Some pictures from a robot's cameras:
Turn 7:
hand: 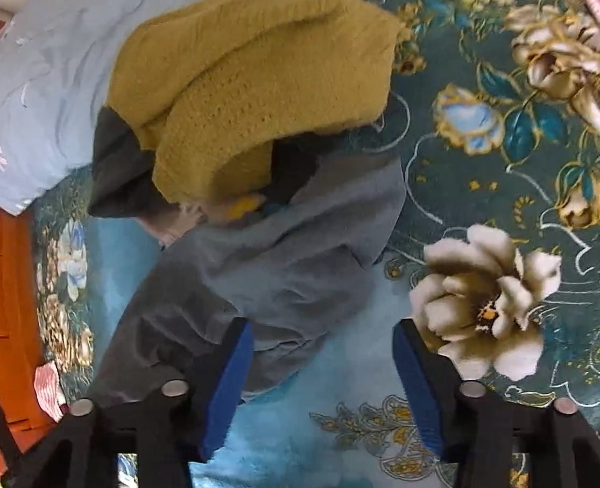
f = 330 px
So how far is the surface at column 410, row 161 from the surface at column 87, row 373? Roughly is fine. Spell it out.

Sixty-nine centimetres

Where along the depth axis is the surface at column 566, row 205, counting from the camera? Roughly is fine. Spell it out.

Twenty-four centimetres

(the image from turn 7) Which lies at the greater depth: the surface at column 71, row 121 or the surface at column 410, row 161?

The surface at column 71, row 121

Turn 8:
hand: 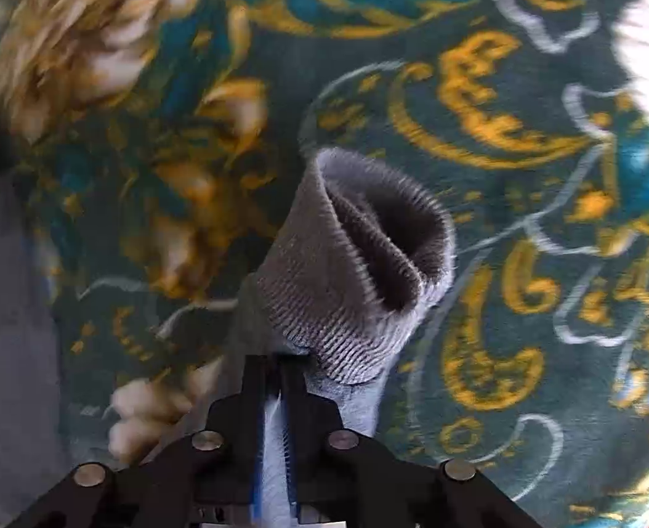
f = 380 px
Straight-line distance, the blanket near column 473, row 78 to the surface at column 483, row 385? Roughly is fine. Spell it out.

Thirteen centimetres

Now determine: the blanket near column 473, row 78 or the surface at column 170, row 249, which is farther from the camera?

The surface at column 170, row 249

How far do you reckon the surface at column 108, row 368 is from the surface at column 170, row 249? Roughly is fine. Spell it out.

Ten centimetres

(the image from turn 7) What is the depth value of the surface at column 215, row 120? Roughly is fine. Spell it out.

Twenty-eight centimetres

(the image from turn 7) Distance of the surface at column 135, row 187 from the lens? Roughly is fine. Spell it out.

Forty centimetres

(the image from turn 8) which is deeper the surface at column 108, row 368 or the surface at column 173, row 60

The surface at column 108, row 368

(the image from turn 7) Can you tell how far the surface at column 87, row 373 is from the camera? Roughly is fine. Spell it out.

Fifty-four centimetres

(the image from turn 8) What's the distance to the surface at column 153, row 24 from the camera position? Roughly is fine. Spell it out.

Fifteen centimetres

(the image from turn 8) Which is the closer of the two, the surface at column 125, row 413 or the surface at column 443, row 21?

The surface at column 443, row 21

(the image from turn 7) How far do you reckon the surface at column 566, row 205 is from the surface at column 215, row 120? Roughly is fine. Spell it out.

Thirty-five centimetres

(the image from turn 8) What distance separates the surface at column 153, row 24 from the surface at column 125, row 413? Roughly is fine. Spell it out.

Twenty-four centimetres

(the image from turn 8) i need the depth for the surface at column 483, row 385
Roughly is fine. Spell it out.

Fifteen centimetres

